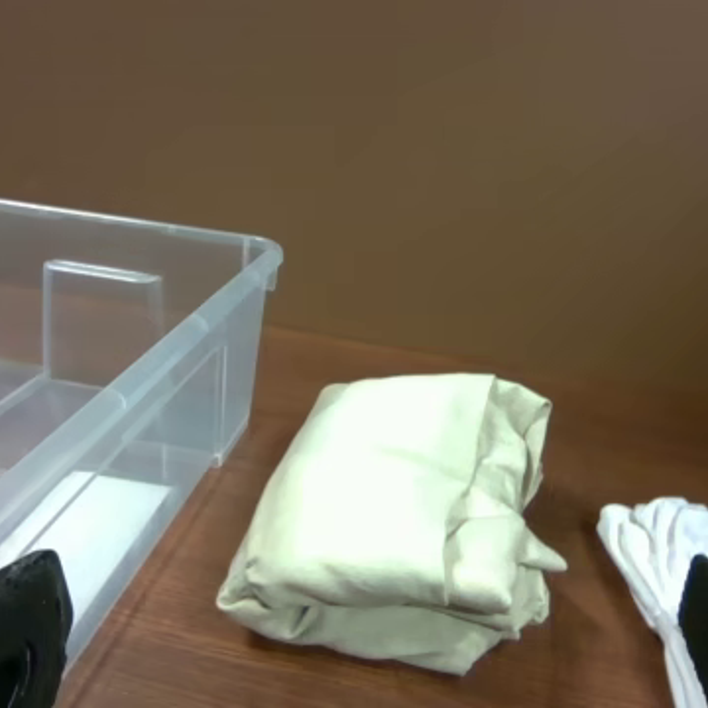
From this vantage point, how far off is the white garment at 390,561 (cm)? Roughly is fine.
Estimated at 28 centimetres.
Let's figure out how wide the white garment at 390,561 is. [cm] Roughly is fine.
14 centimetres or so.
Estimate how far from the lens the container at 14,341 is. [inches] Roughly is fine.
The depth is 20 inches.
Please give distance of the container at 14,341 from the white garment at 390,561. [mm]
387 millimetres
